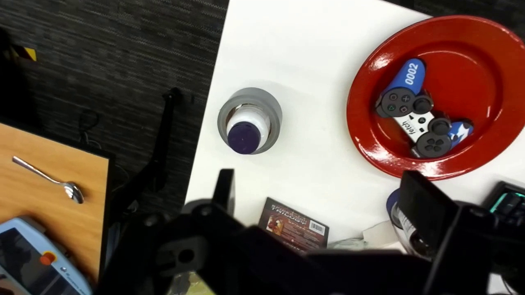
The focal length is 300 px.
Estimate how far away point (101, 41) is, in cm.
128.0
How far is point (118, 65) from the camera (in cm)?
131.8
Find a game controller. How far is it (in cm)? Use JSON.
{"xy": [414, 125], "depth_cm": 44.9}
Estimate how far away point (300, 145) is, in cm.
53.8
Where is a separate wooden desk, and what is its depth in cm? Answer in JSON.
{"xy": [88, 176], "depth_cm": 69.2}
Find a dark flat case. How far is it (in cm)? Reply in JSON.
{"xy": [293, 225], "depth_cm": 58.1}
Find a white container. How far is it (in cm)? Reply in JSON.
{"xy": [251, 118], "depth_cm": 43.6}
